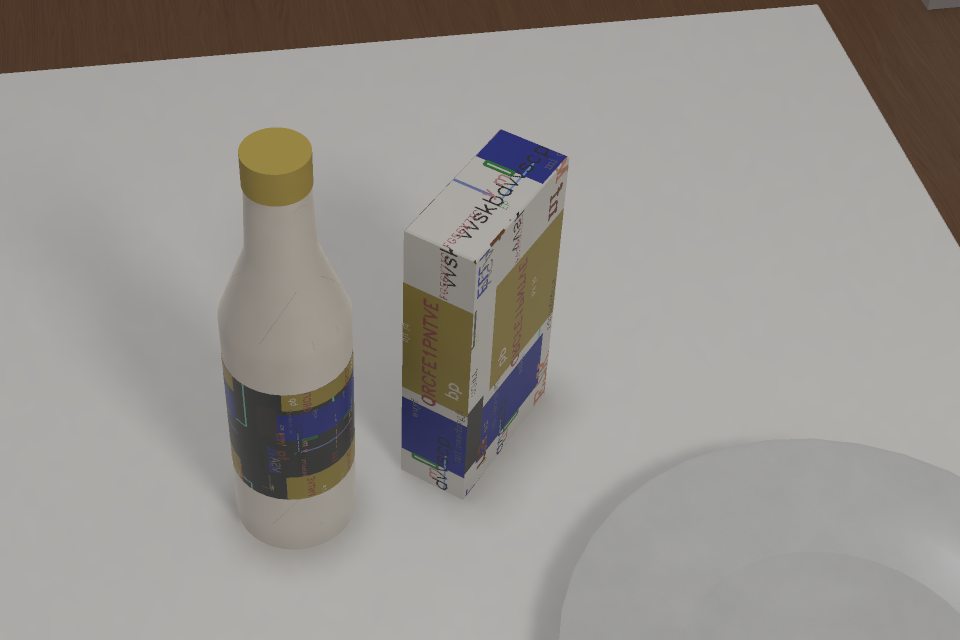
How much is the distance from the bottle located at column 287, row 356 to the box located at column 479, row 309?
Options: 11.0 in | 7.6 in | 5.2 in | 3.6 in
3.6 in
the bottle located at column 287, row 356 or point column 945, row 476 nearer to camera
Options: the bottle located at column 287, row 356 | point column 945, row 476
the bottle located at column 287, row 356
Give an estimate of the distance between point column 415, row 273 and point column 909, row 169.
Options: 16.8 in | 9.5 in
16.8 in
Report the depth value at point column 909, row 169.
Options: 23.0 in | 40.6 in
40.6 in
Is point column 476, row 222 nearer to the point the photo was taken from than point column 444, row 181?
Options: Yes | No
Yes
